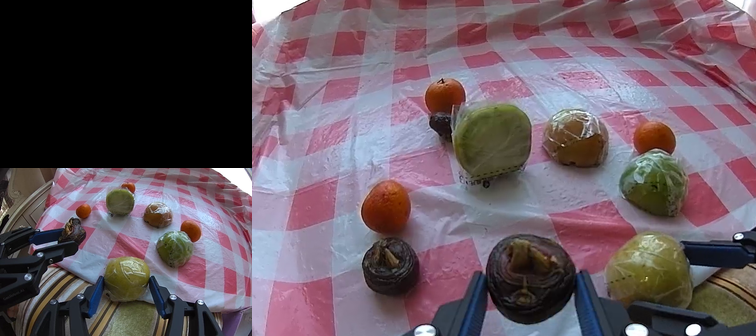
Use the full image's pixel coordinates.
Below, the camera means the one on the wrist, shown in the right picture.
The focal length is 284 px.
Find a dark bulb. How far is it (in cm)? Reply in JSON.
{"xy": [532, 284], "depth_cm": 11.1}
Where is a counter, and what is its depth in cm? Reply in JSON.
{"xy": [303, 164], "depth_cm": 23.9}
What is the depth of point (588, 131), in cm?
23.3
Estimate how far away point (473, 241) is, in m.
0.197
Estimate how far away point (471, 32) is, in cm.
43.9
